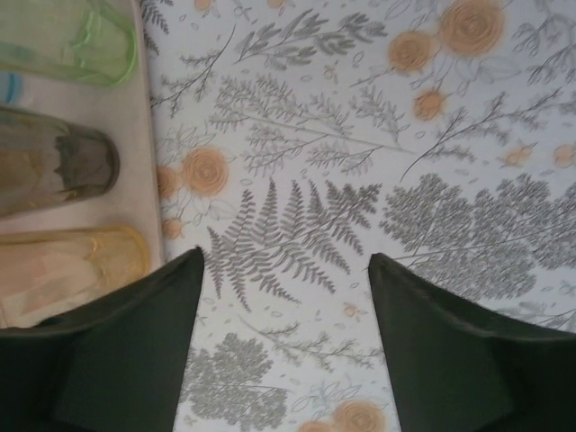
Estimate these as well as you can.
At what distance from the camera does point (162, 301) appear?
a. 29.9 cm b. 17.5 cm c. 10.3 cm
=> c
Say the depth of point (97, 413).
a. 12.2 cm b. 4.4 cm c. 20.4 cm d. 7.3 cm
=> d
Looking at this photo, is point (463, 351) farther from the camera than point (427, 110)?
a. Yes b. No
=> b
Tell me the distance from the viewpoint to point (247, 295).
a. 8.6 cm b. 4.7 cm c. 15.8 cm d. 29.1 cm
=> d
